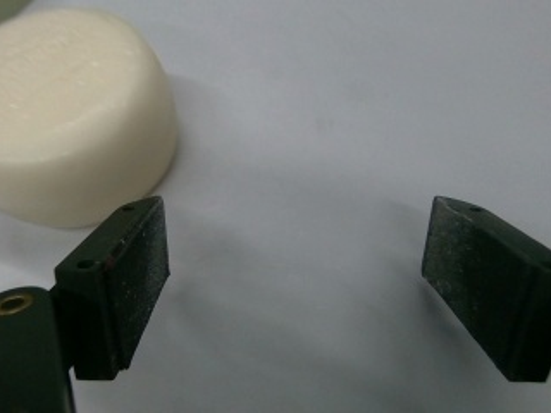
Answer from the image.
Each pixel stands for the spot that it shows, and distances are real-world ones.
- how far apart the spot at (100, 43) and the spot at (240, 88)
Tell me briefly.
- Somewhere around 54 millimeters.
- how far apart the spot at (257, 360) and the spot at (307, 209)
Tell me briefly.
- Somewhere around 48 millimeters.
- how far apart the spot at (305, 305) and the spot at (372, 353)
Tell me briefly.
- Somewhere around 22 millimeters.
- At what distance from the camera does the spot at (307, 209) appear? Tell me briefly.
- It's about 121 millimeters away.
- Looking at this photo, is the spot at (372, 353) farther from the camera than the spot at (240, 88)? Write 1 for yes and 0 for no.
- 0
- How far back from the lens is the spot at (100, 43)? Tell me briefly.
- Looks like 103 millimeters.
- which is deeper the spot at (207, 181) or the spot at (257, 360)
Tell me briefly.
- The farther one is the spot at (207, 181).
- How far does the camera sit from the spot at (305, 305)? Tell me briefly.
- The spot at (305, 305) sits about 107 millimeters away.
